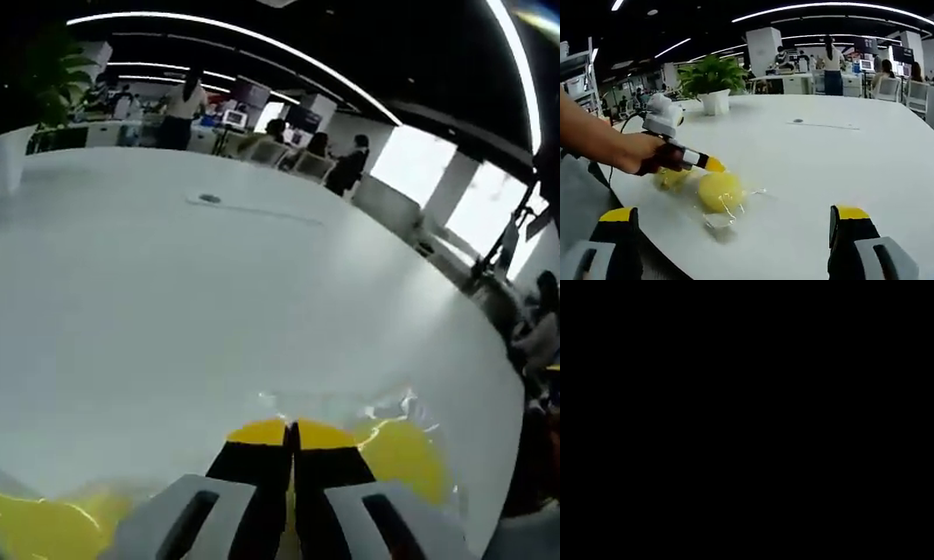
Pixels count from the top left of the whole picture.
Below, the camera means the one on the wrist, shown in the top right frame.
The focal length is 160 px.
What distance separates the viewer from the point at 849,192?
24.8 cm

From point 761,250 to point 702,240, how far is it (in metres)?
0.089

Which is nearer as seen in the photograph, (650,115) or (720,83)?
(650,115)

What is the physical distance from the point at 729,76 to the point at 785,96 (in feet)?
1.607

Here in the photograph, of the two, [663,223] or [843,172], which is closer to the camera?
[663,223]

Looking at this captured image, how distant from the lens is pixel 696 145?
0.536m

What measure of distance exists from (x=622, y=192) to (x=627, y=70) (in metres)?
6.789

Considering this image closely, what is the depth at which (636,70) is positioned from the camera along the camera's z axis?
4855 mm

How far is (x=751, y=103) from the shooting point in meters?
1.008

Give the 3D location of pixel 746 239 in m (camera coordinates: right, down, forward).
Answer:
(0.002, 0.145, 0.204)

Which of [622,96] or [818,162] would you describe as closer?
[818,162]

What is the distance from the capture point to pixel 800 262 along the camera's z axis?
0.156 m

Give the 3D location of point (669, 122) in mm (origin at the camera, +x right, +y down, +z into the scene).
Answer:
(-137, -31, 265)

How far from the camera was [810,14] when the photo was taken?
11.784 ft

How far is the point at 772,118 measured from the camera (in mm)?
692

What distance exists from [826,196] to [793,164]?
12.1 cm

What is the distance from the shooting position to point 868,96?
6.935 feet
